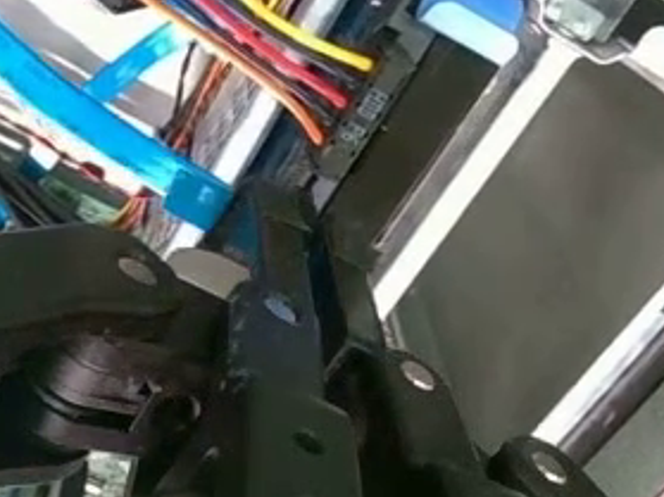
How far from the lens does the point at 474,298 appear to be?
0.29m

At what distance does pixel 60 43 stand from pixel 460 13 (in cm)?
19.6

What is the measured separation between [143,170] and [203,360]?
2.02 inches

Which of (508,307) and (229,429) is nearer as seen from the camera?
(229,429)

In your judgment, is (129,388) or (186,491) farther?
(129,388)

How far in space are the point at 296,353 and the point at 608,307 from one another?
125mm

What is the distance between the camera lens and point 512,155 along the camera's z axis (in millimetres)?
317

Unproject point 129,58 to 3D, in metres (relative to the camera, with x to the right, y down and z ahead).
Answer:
(-0.053, -0.050, 0.248)

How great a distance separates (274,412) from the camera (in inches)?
3.58

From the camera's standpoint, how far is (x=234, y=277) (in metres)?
0.13

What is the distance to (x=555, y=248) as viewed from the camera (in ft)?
0.84

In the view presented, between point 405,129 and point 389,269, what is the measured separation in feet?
0.09

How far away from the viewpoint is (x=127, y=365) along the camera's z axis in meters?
0.10

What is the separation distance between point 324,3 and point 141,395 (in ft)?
0.28

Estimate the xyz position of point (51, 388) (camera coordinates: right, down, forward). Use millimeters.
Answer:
(-31, 16, 102)

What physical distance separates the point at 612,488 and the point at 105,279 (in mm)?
123

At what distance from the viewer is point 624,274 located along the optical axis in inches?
8.53

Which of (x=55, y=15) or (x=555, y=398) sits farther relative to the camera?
(x=55, y=15)

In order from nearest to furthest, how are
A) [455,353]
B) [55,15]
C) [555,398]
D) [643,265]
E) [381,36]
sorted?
1. [381,36]
2. [555,398]
3. [643,265]
4. [455,353]
5. [55,15]

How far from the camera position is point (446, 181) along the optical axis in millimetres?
178

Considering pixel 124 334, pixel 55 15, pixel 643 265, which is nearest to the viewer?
pixel 124 334

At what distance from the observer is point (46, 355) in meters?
0.10

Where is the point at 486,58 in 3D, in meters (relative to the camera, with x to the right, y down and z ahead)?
(0.026, -0.033, 0.169)
